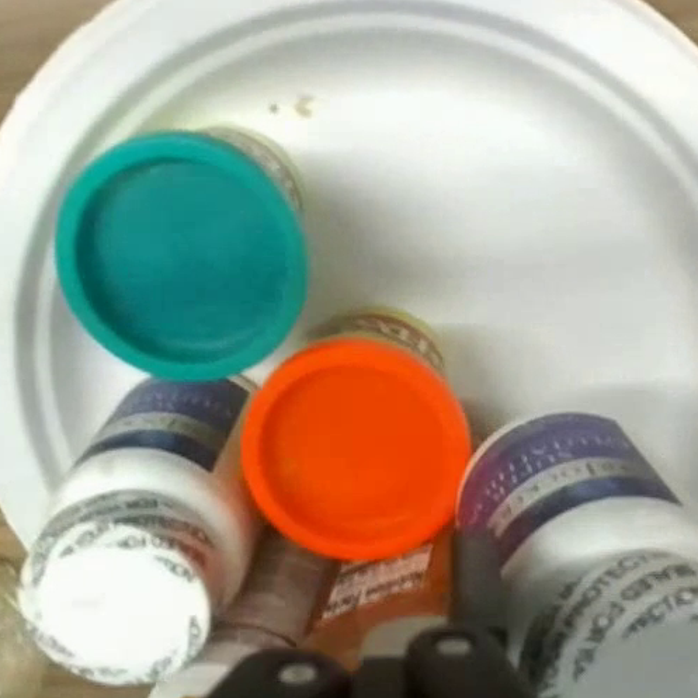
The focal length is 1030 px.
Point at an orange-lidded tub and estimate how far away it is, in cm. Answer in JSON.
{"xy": [358, 447], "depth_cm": 22.9}
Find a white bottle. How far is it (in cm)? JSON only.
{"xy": [576, 481], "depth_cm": 18.4}
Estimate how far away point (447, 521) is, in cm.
23.5
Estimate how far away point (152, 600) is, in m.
0.207
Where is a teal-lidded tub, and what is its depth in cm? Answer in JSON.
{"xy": [183, 256], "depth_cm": 21.1}
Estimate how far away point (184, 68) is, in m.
0.231
